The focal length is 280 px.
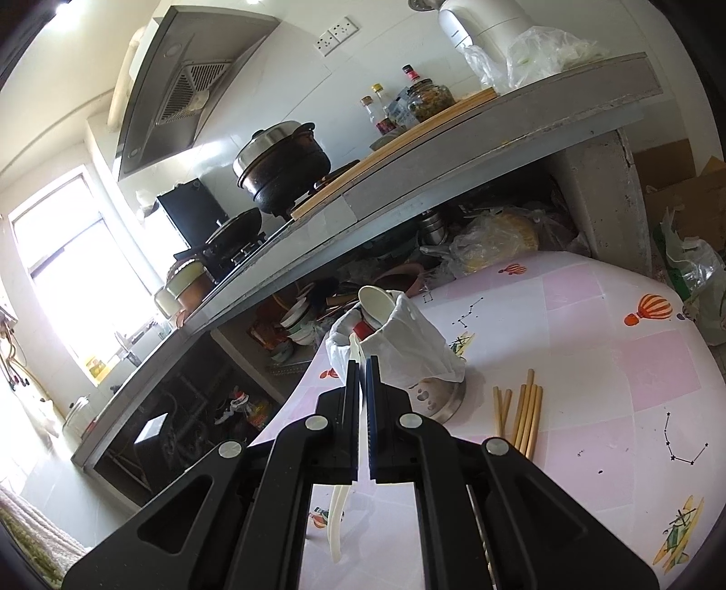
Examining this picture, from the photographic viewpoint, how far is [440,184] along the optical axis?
41.9 cm

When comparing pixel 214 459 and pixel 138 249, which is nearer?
pixel 214 459

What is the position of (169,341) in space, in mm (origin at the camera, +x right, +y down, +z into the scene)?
(-928, 206, 1126)

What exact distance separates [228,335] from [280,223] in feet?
1.92

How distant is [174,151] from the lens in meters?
1.10

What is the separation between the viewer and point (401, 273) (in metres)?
0.89

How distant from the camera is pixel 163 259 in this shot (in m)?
1.53

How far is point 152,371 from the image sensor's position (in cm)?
103.7

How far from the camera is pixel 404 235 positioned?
0.97 m

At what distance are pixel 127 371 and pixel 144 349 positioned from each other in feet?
0.76

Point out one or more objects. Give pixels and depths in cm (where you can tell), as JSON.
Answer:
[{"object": "white plastic bag", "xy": [408, 349], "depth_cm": 28.9}, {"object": "white plastic ladle", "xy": [337, 521]}]

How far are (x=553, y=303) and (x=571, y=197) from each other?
0.892 ft

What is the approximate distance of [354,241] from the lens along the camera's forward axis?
1.856ft

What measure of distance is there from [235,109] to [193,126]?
0.965ft

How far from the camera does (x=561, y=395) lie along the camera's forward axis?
0.24m

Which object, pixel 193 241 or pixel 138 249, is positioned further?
pixel 138 249

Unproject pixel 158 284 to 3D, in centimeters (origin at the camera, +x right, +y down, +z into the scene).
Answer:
(-144.7, -11.1, 162.3)

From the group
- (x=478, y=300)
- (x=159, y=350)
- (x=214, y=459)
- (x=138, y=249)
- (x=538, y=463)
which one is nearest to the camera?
(x=214, y=459)
